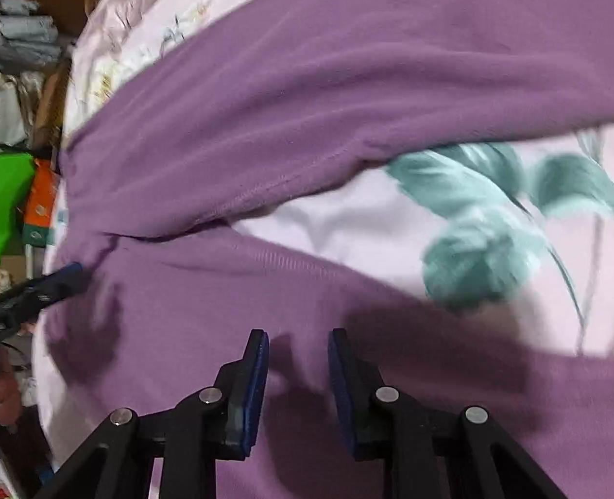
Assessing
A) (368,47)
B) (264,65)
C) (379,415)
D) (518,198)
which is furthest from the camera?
(264,65)

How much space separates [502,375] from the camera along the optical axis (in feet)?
0.326

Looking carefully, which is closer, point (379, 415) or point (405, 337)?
point (379, 415)

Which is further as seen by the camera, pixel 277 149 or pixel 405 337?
pixel 277 149

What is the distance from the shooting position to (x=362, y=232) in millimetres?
137

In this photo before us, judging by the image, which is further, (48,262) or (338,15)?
(48,262)

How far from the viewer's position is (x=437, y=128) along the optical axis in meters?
0.117

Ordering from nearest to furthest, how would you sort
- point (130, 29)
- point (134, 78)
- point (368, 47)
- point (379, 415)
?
point (379, 415) < point (368, 47) < point (134, 78) < point (130, 29)

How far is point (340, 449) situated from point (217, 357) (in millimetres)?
86

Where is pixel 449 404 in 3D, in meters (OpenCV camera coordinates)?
(0.062, 0.066, 0.106)

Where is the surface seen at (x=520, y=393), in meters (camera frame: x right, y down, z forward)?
(0.093, 0.061, 0.094)

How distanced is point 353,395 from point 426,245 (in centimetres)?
7.3

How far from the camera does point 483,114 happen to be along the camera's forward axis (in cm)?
10.7

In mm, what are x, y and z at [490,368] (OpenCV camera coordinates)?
(78, 50, 103)

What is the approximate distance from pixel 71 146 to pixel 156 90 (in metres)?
0.219

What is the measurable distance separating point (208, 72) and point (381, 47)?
135mm

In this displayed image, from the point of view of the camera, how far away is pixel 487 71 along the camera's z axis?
0.340 ft

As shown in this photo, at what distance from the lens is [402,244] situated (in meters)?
0.127

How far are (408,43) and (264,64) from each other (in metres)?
0.091

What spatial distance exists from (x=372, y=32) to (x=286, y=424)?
0.215 metres

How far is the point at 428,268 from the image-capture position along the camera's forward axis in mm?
121

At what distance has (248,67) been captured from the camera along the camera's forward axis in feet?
0.564

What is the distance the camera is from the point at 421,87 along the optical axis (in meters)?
0.122
